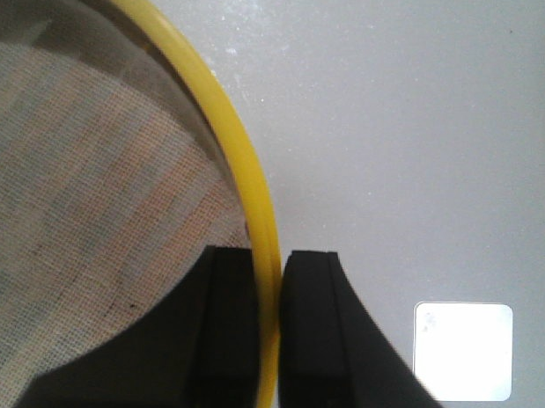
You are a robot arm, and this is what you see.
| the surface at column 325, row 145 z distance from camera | 17cm |
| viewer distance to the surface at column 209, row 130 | 15cm |
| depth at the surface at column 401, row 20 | 17cm |
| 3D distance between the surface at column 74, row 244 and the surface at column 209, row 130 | 6cm |
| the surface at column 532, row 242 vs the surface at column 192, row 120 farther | The surface at column 532, row 242 |
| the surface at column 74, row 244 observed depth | 15cm |
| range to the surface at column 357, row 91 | 17cm |
